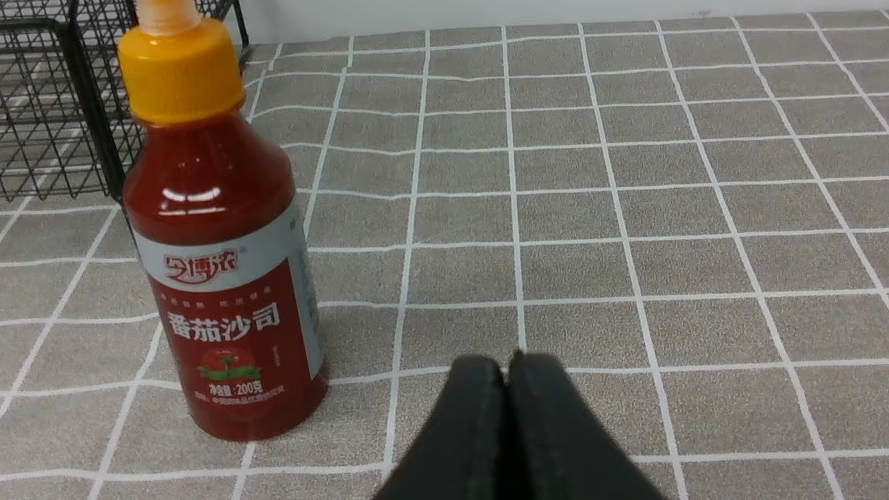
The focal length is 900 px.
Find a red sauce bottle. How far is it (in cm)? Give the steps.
Position in the image: (222, 241)
Endpoints: (124, 209), (287, 157)
Size in the image = √((287 - 124)² + (209 - 157)²) = 171 px
Real size ≈ 5.2 cm
Depth = focal length × real size / size in the image = 900 × 5.2 / 171 = 27.4 cm
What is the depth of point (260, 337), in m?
0.303
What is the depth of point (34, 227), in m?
0.437
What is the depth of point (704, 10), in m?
0.594
